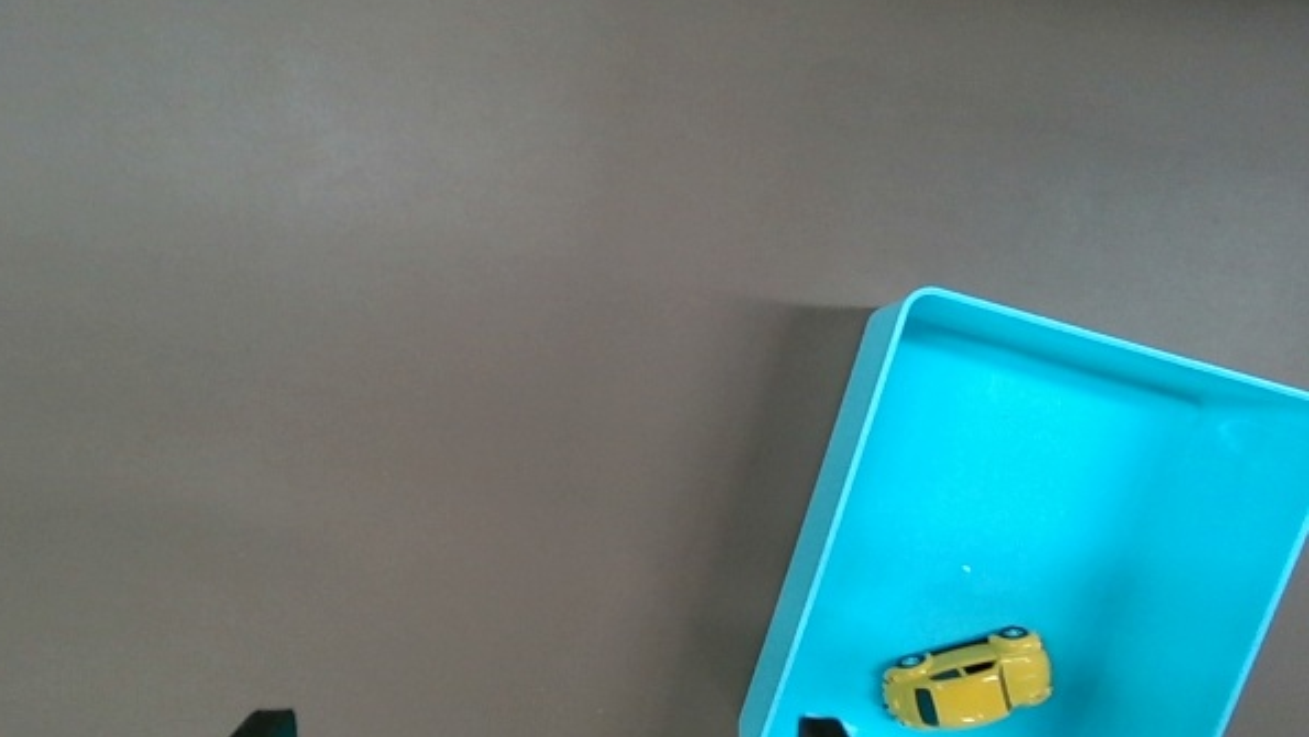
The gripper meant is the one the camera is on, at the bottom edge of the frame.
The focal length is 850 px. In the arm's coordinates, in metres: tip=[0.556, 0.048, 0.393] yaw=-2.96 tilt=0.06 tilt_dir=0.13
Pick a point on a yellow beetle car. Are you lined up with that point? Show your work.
Yellow beetle car: pixel (964, 685)
Spot straight below the gripper: (624, 448)
Offset right in the image ≈ 0.213 m
Offset up in the image ≈ -0.147 m
Image right, in the arm's axes = (cos(yaw), sin(yaw)) = (cos(-2.96), sin(-2.96)) = (-0.984, -0.181)
Image up, in the arm's axes = (-sin(yaw), cos(yaw)) = (0.181, -0.984)
Move = offset right · image right + offset up · image up = 0.213 · (-0.984, -0.181) + (-0.147) · (0.181, -0.984) = (-0.236, 0.106) m
Goal = tip + move = (0.556, 0.048) + (-0.236, 0.106) = (0.320, 0.154) m
Length of the move = √((-0.236)² + 0.106²) = 0.259 m
Lined up (within 0.02 m)? 0.259 ≥ 0.02, so no
